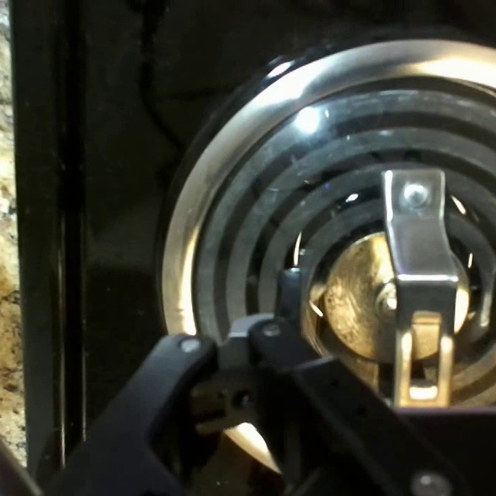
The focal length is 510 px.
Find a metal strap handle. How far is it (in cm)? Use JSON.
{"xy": [419, 255], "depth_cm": 15.2}
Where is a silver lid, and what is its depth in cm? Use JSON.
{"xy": [408, 59], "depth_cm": 16.0}
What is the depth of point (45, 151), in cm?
17.8
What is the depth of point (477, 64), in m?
0.159
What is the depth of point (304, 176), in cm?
17.4
